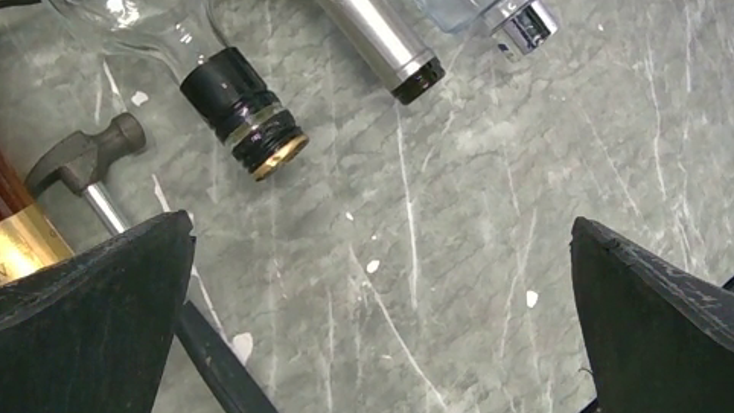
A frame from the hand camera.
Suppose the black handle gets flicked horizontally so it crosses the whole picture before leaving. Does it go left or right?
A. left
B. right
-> B.
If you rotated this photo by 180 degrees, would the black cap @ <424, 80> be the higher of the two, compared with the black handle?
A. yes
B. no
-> B.
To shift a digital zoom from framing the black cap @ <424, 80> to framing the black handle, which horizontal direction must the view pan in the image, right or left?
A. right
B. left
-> B.
